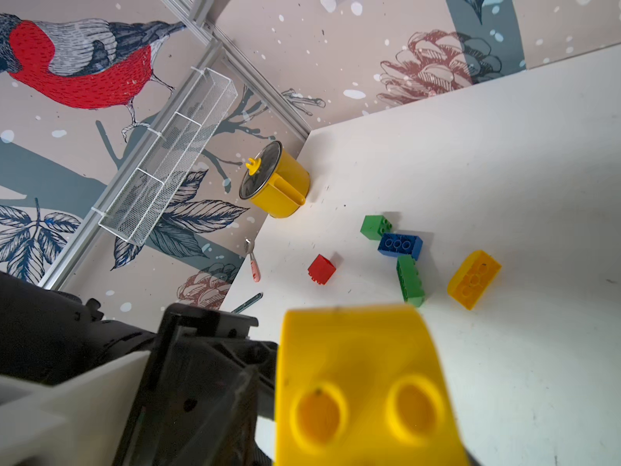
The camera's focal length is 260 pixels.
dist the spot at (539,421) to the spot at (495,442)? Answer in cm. It comes to 4.5 cm.
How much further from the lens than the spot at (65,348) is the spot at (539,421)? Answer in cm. The spot at (539,421) is farther by 8.3 cm.
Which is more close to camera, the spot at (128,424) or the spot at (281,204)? That's the spot at (128,424).
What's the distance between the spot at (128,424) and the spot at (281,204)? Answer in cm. Straight line: 57.6 cm.
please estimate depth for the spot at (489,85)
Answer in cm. It's 44.5 cm away.
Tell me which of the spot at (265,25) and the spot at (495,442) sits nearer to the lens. The spot at (495,442) sits closer.
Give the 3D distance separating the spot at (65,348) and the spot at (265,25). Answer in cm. Close to 71.8 cm.
